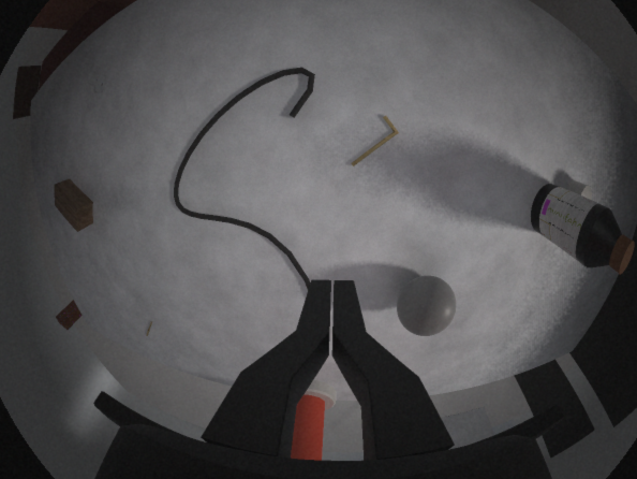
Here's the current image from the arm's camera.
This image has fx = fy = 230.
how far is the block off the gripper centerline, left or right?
13.4 inches to the left or so.
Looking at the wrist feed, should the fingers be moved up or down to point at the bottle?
Needs to go up.
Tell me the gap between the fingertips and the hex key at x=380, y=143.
Approximately 4.8 inches.
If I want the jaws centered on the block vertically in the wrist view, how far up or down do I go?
Around 1.3 inches up, I think.
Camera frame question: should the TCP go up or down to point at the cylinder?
Up from the camera's view.
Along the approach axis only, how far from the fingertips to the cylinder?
Close to 3.0 inches.
